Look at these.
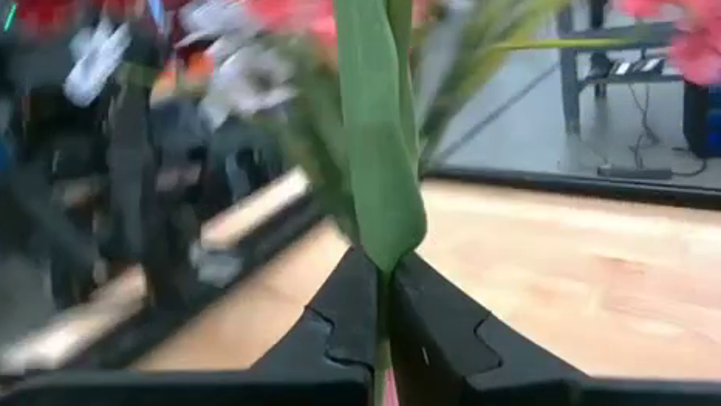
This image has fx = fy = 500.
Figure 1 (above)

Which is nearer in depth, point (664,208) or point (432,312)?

Point (432,312) is closer to the camera.

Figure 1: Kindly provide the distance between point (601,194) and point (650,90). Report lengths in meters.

Estimated: 2.583 metres.

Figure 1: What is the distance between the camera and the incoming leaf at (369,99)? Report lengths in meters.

It's roughly 0.098 metres from the lens.

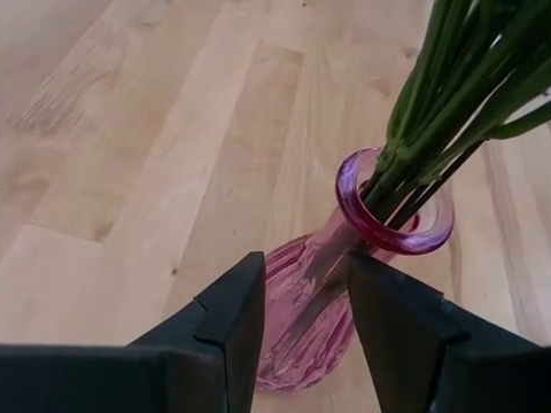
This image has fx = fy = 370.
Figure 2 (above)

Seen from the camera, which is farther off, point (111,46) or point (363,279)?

Probably point (111,46).

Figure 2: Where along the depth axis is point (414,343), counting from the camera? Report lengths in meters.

The depth is 0.068 metres.

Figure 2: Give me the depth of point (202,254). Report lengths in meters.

0.238 metres.

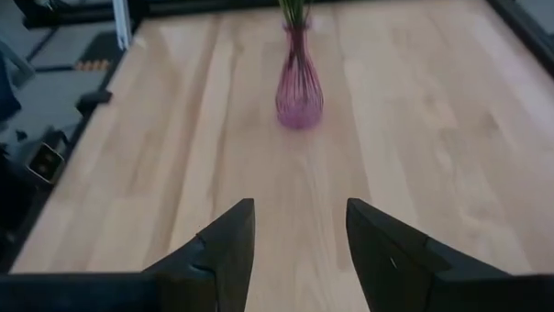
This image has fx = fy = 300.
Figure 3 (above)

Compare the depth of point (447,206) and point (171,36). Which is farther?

Point (171,36) sits farther back.

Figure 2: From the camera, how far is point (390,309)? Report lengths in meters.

0.078 metres.

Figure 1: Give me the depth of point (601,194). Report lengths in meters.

0.616 metres, roughly.

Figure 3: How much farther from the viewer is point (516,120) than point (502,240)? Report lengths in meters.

0.094 metres more distance.

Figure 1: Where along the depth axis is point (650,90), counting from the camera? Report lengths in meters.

Its depth is about 2.765 metres.

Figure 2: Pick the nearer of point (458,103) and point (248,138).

That would be point (458,103).

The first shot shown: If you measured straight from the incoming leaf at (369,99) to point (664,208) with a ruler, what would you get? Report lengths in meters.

Around 0.578 metres, point to point.

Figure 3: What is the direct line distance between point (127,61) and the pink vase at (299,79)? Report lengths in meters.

approx 0.376 metres

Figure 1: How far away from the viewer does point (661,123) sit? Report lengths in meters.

Approximately 2.629 metres.

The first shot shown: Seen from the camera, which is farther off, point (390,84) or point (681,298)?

It's point (681,298).

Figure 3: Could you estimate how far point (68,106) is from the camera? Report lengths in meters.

I'd say 1.761 metres.

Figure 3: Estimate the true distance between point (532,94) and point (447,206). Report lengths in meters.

I get 0.246 metres.

